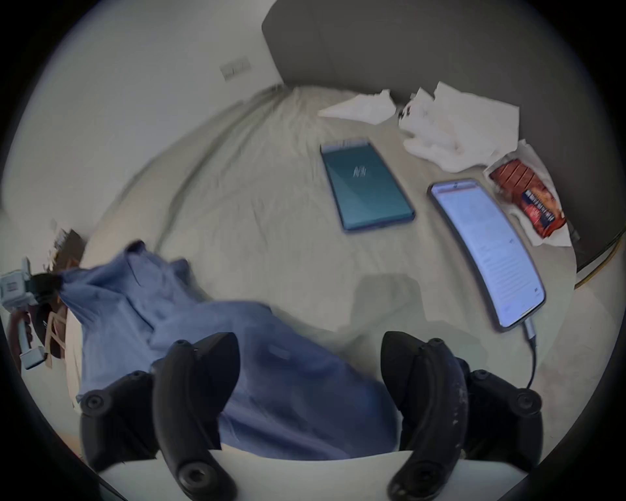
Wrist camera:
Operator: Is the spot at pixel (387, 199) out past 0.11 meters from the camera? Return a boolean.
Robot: true
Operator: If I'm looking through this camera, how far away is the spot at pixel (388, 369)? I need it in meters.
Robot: about 0.105 meters
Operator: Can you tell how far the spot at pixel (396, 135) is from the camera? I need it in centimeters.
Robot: about 23.3 centimeters
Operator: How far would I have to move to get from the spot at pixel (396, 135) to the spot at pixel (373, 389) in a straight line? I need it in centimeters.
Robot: about 32.2 centimeters
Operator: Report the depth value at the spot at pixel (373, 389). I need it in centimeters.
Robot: about 11.3 centimeters
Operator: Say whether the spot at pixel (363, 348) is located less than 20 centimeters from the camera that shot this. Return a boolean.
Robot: true
